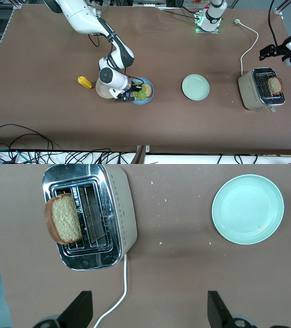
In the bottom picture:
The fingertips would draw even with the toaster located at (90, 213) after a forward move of 28.6 centimetres.
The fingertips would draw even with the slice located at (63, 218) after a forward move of 25.1 centimetres.
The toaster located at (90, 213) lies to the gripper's left.
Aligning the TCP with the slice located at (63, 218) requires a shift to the left.
